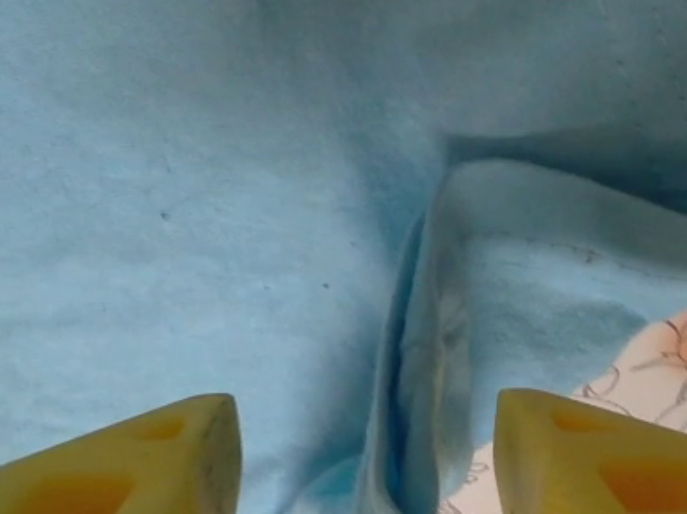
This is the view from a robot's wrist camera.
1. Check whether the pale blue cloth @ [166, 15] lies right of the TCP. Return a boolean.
False
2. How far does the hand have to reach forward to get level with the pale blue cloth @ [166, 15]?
34 mm.
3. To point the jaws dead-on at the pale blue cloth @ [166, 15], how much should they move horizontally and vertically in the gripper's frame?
Left by 30 mm; up by 47 mm.
